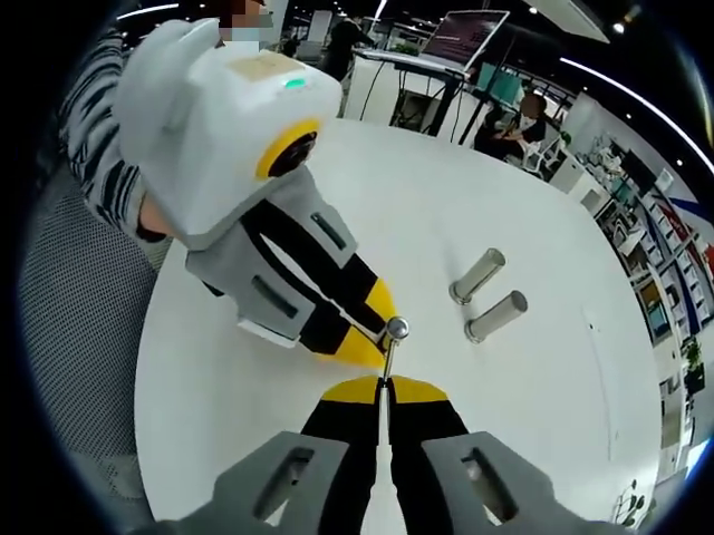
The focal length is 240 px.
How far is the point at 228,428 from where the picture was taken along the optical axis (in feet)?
0.376

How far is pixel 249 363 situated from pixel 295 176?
0.131 meters

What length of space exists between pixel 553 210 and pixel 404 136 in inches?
16.57

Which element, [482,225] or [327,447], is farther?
[482,225]

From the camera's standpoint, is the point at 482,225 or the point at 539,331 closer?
the point at 539,331

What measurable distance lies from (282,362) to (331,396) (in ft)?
0.282

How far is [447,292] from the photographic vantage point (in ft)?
0.739

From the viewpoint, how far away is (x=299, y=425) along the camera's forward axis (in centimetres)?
13.2

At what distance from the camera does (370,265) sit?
0.726 feet

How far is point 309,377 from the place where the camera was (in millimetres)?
153

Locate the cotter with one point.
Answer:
(389, 360)

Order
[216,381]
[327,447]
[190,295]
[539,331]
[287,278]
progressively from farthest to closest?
[539,331]
[190,295]
[216,381]
[287,278]
[327,447]

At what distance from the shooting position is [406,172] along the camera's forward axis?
339 mm

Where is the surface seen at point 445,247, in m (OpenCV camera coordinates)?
(0.085, -0.028, 0.261)

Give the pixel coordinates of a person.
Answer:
(526, 117)

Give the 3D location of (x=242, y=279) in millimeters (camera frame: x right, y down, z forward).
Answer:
(-56, 3, 92)

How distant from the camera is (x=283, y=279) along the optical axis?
107mm

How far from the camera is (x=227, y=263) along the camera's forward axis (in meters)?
0.088

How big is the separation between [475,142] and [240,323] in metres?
2.372
